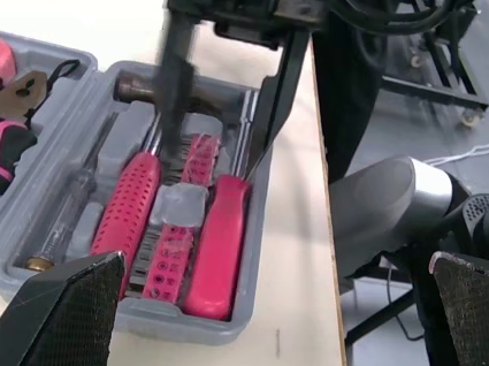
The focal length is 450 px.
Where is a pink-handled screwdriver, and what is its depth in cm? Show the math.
Pixel: (123, 226)
Opposite edges: (110, 197), (150, 209)
Span in the image = sqrt((150 - 110)^2 + (209 - 197)^2) = 42 px
Actual span: about 2.2 cm
Depth = focal length * actual span / span in the image = 450 * 2.2 / 42 = 23.6 cm
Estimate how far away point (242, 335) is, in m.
0.210
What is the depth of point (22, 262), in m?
0.200
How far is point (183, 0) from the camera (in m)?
0.213
